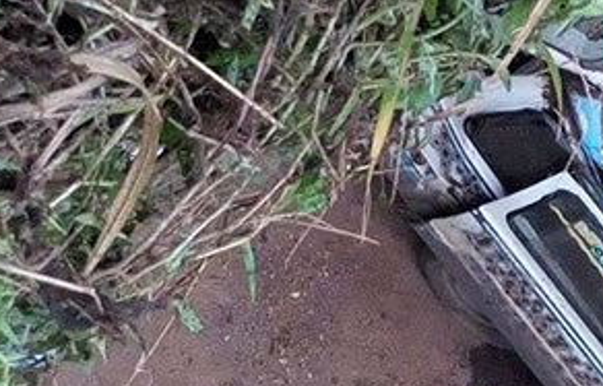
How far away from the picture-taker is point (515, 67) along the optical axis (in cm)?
407

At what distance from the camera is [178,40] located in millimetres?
2563

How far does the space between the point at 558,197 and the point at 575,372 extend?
0.71 metres

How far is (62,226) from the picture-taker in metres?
2.71

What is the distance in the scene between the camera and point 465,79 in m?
3.08

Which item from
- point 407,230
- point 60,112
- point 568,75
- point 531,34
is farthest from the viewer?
point 407,230

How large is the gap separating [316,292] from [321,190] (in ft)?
6.75

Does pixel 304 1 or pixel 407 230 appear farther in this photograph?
pixel 407 230

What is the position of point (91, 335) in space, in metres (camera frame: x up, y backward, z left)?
(-0.26, -2.97, 0.39)

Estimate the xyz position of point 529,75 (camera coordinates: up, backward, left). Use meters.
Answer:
(0.30, -4.10, -0.59)

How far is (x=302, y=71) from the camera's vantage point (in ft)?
8.62

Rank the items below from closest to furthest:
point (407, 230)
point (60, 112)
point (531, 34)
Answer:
point (60, 112)
point (531, 34)
point (407, 230)

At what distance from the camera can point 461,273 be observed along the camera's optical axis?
192 inches

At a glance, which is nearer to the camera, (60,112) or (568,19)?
(60,112)

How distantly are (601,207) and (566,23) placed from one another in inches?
48.3

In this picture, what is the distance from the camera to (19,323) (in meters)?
2.97

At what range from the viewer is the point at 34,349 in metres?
3.07

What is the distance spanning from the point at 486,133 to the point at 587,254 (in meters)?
0.44

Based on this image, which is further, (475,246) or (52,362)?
(475,246)

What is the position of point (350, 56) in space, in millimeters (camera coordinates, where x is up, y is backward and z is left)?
(231, -2716, -83)

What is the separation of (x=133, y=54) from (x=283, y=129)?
13.3 inches

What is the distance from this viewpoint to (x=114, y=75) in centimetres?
243

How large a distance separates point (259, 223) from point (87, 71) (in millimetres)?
584
